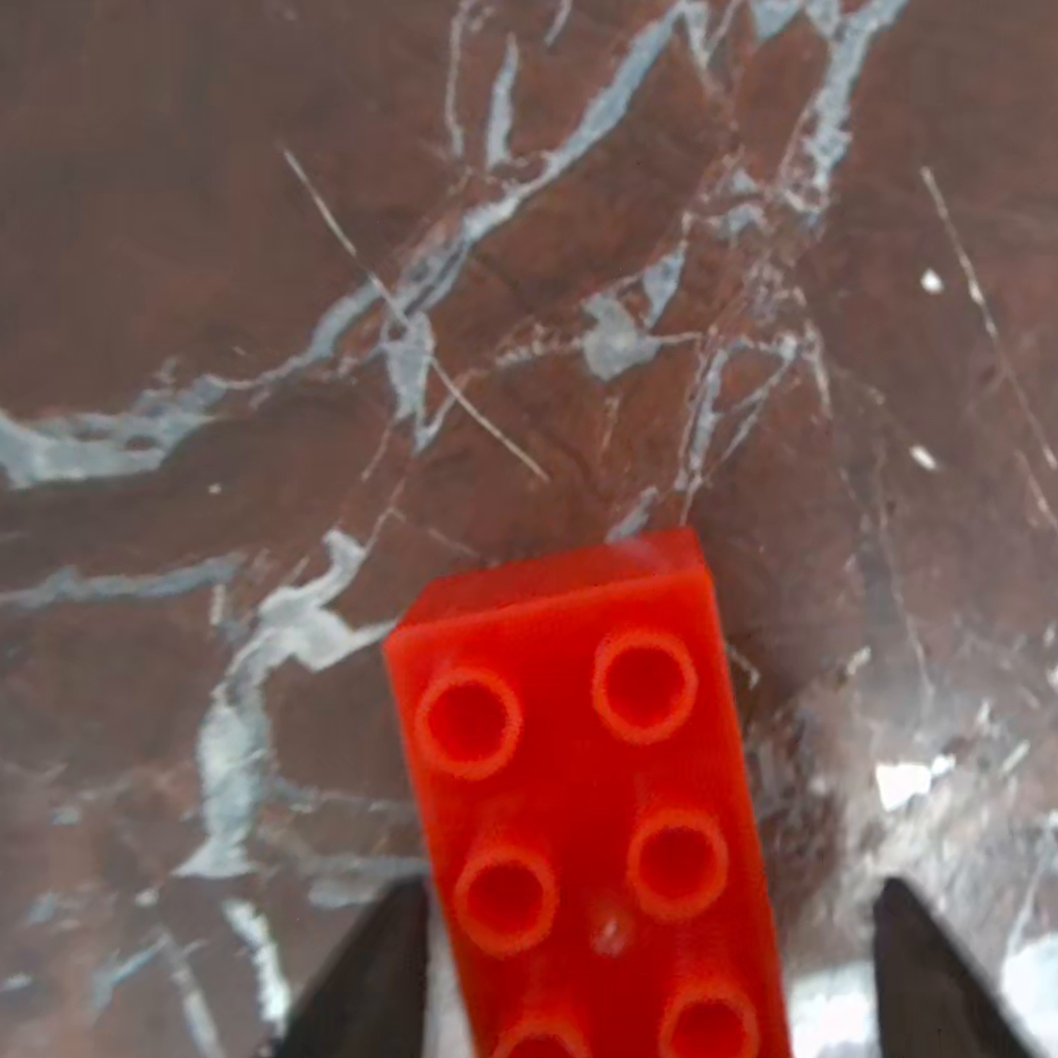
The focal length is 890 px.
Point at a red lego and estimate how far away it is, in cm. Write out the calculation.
Pixel: (560, 677)
Edges: (450, 934), (763, 869)
Size in pixels = sqrt((763 - 450)^2 + (934 - 869)^2) = 320 px
Actual size ≈ 2.9 cm
Distance from the camera = focal length * actual size / size in pixels = 890 * 2.9 / 320 = 8.1 cm
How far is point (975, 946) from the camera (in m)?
0.108
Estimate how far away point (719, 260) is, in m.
0.099
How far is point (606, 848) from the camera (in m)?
0.083
